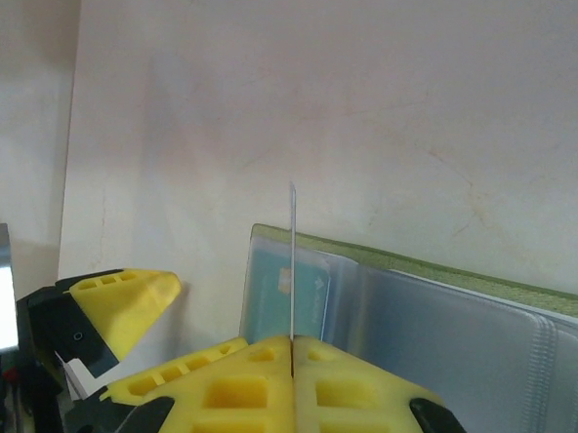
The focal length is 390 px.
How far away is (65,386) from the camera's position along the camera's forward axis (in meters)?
0.184

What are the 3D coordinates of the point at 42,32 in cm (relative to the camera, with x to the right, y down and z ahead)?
(-36.6, -27.3, 56.4)

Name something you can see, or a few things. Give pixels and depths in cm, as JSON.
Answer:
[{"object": "open card holder", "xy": [435, 276], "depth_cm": 12.7}]

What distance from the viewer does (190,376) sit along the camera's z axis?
72mm

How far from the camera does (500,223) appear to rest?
0.377 ft

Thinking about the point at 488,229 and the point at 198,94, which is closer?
the point at 488,229

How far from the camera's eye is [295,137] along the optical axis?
186 mm

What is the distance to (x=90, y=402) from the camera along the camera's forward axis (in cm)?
13.8

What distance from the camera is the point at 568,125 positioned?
104 mm

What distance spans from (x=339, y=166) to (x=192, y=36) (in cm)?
18.0

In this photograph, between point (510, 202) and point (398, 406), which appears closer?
point (398, 406)

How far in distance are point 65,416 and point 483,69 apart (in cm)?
18.5

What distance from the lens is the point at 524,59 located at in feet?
0.370

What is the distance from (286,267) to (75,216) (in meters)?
0.439

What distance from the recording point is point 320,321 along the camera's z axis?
15.3cm

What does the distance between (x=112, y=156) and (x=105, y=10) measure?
194mm

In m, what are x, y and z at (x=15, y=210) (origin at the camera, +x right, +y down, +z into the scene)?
(-0.404, -0.009, 0.559)

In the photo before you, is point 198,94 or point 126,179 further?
point 126,179
